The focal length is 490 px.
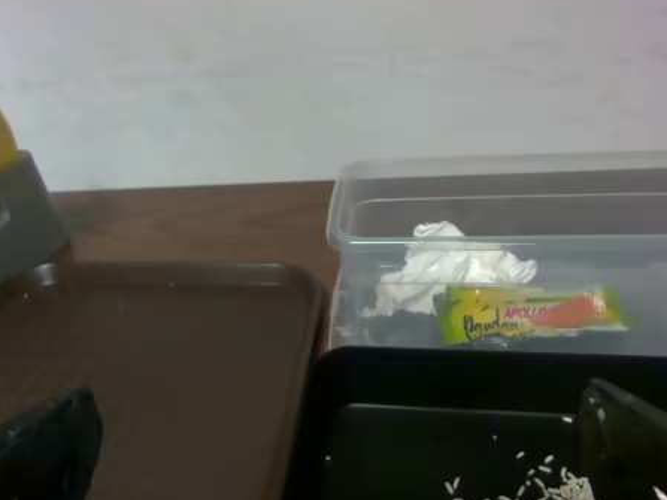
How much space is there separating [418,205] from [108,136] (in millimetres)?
429

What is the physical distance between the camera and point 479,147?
0.589 meters

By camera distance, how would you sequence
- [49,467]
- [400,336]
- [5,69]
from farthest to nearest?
[5,69] > [400,336] > [49,467]

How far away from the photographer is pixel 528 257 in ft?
1.190

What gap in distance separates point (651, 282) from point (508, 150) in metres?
0.250

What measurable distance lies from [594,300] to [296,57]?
398 millimetres

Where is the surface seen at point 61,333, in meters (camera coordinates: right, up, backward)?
(-0.218, -0.067, -0.385)

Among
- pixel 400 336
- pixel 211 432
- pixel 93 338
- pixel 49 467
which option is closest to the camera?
pixel 49 467

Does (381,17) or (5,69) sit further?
(5,69)

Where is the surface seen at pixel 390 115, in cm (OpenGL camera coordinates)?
(6.7, 16.0, -57.6)

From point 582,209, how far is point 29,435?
40.8 centimetres

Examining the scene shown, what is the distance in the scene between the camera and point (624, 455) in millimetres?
82

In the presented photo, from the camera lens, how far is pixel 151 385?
33.1 cm

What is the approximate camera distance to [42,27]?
1.801ft

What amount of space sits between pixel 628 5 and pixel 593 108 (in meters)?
0.107

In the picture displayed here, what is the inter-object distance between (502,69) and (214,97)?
33.4cm

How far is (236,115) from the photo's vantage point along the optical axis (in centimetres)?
58.7

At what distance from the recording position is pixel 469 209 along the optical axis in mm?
399

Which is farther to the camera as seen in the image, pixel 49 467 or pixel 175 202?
pixel 175 202

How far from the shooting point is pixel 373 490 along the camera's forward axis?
0.258 m

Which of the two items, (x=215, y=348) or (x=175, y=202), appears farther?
(x=175, y=202)

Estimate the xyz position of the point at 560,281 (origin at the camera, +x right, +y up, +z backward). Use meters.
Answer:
(0.170, -0.024, -0.365)

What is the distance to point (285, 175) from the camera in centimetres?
62.3
